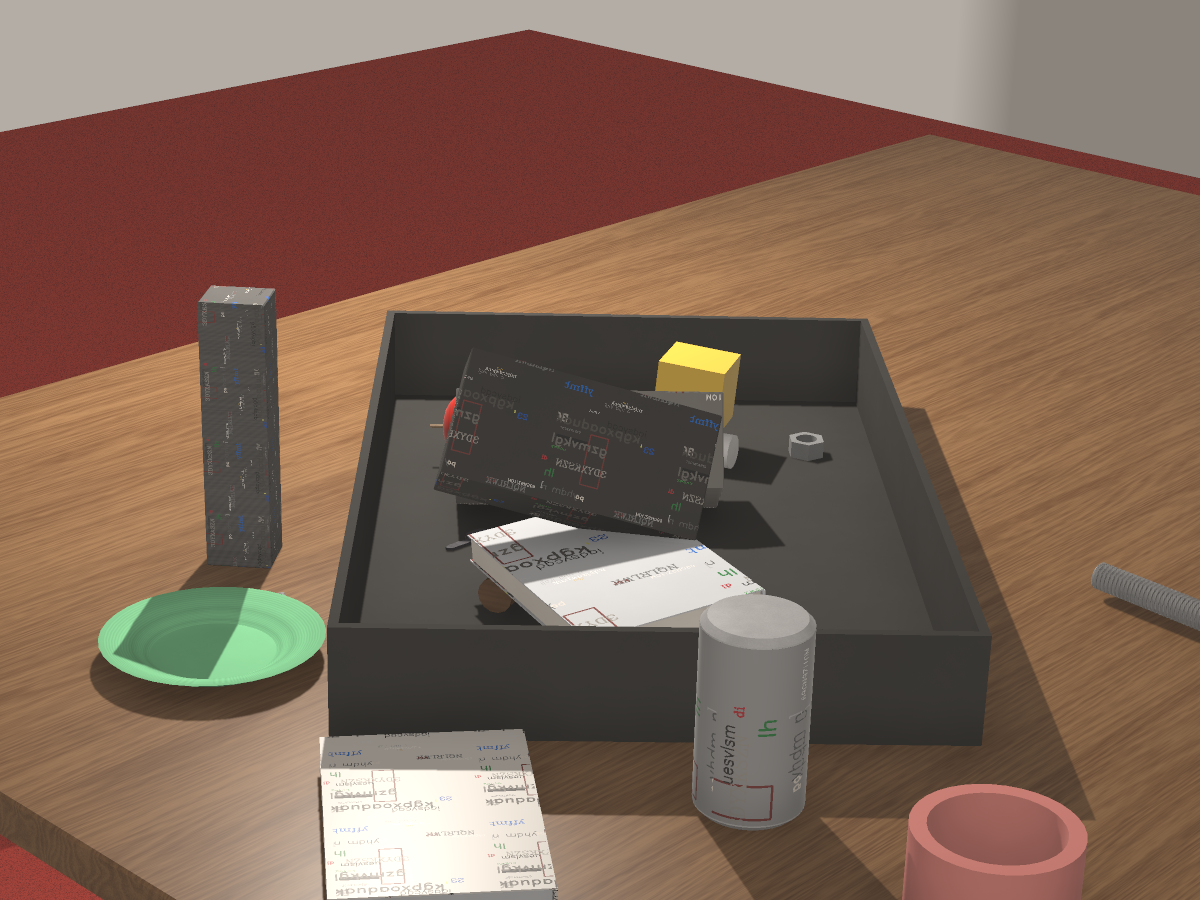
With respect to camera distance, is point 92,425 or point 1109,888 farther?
point 92,425

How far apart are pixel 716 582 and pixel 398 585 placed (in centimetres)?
24.5

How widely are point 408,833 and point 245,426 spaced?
419 millimetres

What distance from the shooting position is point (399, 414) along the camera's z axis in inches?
77.76

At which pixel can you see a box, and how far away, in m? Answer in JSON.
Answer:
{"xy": [240, 425], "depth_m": 1.656}

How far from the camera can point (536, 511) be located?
1625 millimetres

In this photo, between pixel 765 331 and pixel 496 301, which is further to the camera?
pixel 496 301

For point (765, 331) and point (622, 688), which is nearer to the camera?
point (622, 688)

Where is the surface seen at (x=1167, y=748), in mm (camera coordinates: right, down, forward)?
(349, 184, 1483)

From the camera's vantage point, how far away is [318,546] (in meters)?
1.733

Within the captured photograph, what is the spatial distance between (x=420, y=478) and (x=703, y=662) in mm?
538

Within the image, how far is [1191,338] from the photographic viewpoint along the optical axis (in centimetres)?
221.7

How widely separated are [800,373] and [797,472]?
0.532 ft

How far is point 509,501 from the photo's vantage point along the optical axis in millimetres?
1618

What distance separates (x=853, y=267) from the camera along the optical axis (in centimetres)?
239.5

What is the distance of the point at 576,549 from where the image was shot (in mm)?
1609

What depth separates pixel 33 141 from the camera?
6.337 metres

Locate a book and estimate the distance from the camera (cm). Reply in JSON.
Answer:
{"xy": [433, 818], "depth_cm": 134.9}

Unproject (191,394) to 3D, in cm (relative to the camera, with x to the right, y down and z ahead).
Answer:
(-34.2, -4.6, 201.5)
